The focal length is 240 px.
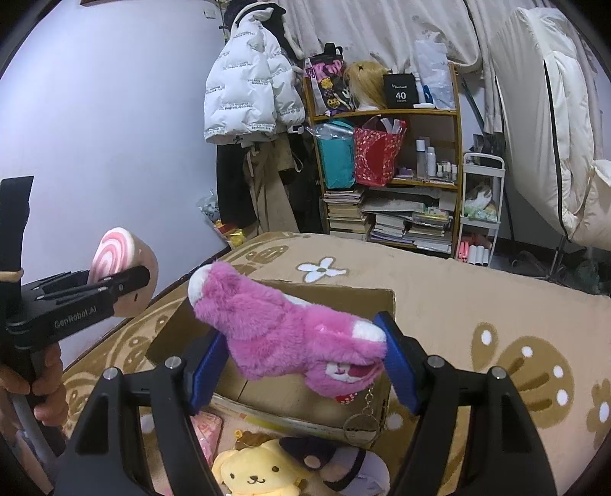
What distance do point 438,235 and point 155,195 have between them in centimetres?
142.6

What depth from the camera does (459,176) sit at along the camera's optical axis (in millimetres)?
789

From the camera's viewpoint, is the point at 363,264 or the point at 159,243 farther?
the point at 159,243

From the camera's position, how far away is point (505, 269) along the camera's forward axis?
2.925ft

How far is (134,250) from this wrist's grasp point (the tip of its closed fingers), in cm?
15.6

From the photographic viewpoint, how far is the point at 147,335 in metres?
0.378

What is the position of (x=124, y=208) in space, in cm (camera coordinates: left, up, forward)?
(88.0, 22.1, 88.7)

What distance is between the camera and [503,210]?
3.014ft

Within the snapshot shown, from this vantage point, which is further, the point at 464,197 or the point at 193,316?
the point at 464,197

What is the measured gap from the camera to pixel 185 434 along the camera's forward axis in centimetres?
4.1

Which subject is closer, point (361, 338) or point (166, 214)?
point (361, 338)

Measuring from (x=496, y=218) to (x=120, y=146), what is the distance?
1740 millimetres

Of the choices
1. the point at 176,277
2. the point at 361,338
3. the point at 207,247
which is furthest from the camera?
the point at 207,247

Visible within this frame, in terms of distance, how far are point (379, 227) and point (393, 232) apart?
0.075 m

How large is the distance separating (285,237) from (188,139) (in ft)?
2.978

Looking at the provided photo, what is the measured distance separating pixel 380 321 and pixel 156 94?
54.87 inches

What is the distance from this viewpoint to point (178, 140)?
102.5 cm

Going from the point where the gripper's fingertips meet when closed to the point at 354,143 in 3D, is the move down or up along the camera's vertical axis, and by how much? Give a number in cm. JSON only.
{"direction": "up", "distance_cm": 51.1}

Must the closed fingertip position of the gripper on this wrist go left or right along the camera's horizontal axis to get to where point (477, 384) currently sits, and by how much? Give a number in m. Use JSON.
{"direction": "right", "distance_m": 0.061}

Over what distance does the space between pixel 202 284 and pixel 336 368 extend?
7.0 cm

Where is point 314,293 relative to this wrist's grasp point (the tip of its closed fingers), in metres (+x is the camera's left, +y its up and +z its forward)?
(-0.010, -0.009, 0.131)

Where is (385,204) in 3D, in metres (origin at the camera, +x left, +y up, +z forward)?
(-0.396, 0.239, 1.087)

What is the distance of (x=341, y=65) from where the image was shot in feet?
2.722

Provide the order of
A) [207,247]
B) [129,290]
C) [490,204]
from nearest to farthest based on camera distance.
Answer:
[129,290] → [490,204] → [207,247]

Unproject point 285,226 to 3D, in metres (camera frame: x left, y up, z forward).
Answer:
(0.103, 0.143, 1.267)

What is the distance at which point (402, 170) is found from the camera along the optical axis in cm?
101.4

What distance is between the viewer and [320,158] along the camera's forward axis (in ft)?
3.568
